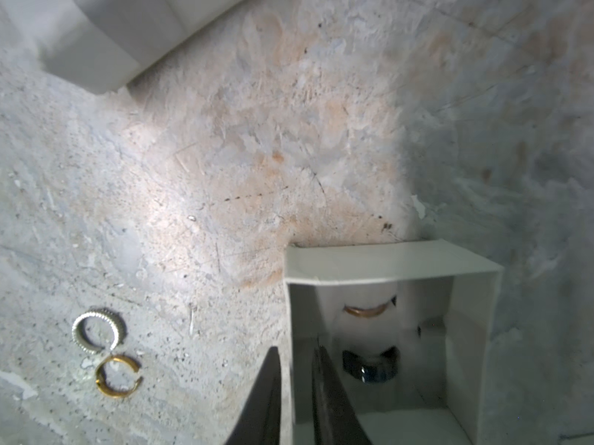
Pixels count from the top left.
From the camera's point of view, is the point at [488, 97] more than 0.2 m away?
no
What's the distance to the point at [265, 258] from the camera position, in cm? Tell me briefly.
The camera is separated from the point at [265, 258] by 11.4 cm.
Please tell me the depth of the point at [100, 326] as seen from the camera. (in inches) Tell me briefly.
Along the camera's viewing axis, the point at [100, 326] is 4.5 in out.
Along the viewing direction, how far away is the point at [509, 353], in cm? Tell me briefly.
From the viewpoint of this photo, the point at [509, 353] is 13.2 cm away.
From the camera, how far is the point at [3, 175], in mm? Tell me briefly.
The point at [3, 175] lies at roughly 101 mm from the camera.
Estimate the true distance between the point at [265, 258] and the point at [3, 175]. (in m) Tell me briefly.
The real-world distance between the point at [265, 258] and the point at [3, 175] is approximately 0.114 m.
